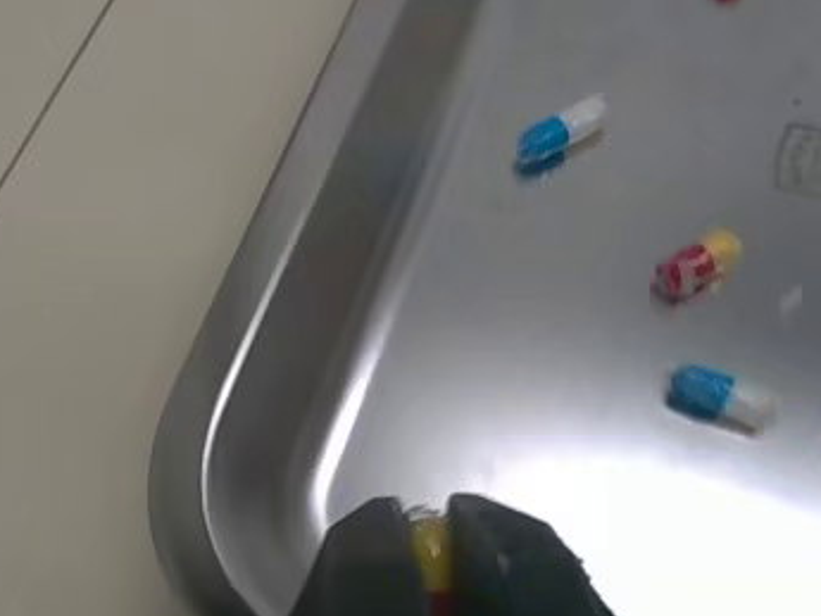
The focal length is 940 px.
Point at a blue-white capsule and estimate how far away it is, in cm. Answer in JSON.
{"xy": [553, 136], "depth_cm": 21.3}
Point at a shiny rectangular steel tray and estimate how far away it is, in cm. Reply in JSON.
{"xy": [431, 327], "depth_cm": 19.9}
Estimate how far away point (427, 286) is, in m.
0.20
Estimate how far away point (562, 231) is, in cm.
20.8
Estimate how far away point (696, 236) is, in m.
0.20
